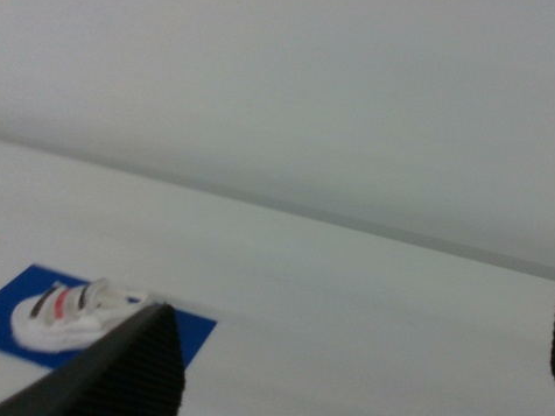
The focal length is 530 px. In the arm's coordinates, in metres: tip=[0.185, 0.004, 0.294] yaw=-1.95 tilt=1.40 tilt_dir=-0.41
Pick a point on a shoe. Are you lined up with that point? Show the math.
Shoe: pixel (71, 311)
Spot straight below the gripper: below the image
Error right in the image ≈ -0.194 m
Error up in the image ≈ 0.246 m
Image right, in the arm's axes = (cos(yaw), sin(yaw)) = (cos(-1.95), sin(-1.95)) = (-0.370, -0.929)
Image up, in the arm's axes = (-sin(yaw), cos(yaw)) = (0.929, -0.370)
Move = error right × image right + error up × image up = -0.194 × (-0.370, -0.929) + 0.246 × (0.929, -0.370) = (0.300, 0.089) m
New position = tip + move = (0.185, 0.004) + (0.300, 0.089) = (0.485, 0.093) m
Length of the move = √(0.300² + 0.089²) = 0.313 m
Lined up (within 0.02 m)? 0.313 ≥ 0.02, so no
